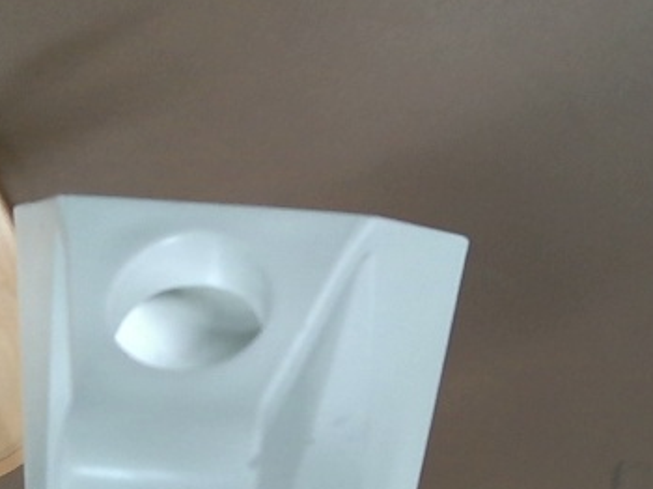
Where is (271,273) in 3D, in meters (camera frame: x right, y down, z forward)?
(-0.009, 0.005, 0.117)

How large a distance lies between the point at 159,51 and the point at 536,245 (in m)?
0.248

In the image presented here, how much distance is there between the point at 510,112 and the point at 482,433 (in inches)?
7.71

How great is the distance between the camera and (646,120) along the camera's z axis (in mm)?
462

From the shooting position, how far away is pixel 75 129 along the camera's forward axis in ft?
1.306

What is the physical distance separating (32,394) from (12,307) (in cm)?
29.4

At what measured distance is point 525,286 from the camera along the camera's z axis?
1.491 feet

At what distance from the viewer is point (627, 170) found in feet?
1.515

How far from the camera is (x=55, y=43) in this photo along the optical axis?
1.290 ft

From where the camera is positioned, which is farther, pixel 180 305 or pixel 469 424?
pixel 469 424

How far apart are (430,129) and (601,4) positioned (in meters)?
0.123

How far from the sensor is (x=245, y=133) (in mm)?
416

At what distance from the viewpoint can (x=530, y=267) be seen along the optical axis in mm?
454

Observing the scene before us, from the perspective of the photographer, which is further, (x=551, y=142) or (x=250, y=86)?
(x=551, y=142)

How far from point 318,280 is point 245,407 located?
0.025m

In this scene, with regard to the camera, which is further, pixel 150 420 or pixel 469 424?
pixel 469 424

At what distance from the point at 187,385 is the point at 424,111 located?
0.354 metres

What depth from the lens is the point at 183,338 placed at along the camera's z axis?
0.384ft

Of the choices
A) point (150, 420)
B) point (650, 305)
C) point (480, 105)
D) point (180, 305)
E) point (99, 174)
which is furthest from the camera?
point (650, 305)

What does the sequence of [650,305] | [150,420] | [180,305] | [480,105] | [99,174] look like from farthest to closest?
[650,305]
[480,105]
[99,174]
[180,305]
[150,420]

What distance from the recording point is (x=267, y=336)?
0.111m

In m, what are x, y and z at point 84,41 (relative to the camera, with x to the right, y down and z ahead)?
(-0.132, -0.109, 0.397)

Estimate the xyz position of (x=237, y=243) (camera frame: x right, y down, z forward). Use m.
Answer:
(-0.015, 0.000, 0.119)
